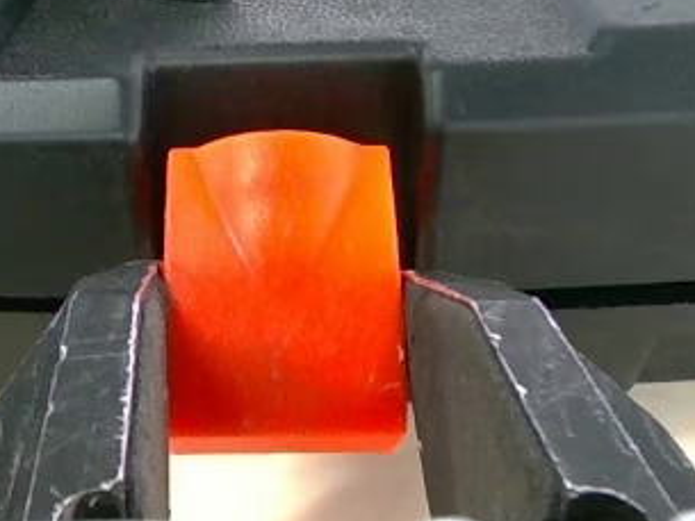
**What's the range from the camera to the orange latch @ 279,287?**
Around 104 mm.

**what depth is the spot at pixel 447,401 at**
90 mm or so.

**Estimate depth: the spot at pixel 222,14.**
Somewhere near 130 mm.

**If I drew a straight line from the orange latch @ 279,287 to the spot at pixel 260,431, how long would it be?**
About 17 mm, straight-line.

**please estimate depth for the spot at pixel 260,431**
The depth is 102 mm.

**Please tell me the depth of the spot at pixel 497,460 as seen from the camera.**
Maybe 74 mm.

